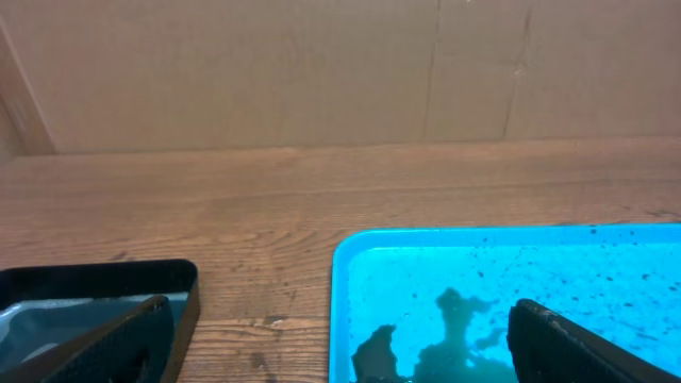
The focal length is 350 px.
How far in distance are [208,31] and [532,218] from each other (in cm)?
52.6

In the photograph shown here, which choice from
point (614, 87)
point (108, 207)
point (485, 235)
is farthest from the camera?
point (614, 87)

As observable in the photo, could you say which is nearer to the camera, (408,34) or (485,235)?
(485,235)

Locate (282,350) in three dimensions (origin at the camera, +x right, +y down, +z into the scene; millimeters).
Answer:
(-46, 123, 268)

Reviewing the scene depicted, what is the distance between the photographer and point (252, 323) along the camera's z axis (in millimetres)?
291

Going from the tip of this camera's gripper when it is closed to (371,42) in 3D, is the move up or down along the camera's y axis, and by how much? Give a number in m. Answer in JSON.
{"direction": "up", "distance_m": 0.270}

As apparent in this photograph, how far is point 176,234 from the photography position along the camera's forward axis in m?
0.399

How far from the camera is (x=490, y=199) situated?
1.474 ft

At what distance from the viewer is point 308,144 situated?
615mm

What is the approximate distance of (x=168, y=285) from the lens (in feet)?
1.004

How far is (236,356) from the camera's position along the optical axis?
0.868ft

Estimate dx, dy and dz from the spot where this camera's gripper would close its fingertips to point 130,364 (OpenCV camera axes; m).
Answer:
(-0.048, 0.006, -0.017)

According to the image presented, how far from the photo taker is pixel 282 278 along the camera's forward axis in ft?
1.101

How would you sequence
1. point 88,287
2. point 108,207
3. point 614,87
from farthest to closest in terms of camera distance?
point 614,87 > point 108,207 > point 88,287

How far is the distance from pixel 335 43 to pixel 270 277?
0.380 m

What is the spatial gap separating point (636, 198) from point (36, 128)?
92.8 cm

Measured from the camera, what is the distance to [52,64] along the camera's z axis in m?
0.541

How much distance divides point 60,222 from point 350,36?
0.473 metres

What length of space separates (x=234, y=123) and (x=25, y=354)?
41.4cm

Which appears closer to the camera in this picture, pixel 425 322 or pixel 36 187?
pixel 425 322

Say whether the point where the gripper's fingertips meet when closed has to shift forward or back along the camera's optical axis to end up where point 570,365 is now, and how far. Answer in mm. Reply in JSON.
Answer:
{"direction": "back", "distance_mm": 25}

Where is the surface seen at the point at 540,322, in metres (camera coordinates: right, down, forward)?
(0.047, 0.031, 0.080)

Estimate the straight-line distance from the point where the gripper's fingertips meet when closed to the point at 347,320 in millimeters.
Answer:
203

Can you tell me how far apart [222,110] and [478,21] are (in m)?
0.433

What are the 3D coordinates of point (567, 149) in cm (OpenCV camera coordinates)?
(38.1, -7.3, 57.7)

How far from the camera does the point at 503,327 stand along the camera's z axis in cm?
27.8

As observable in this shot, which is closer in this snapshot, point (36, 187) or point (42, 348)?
point (42, 348)
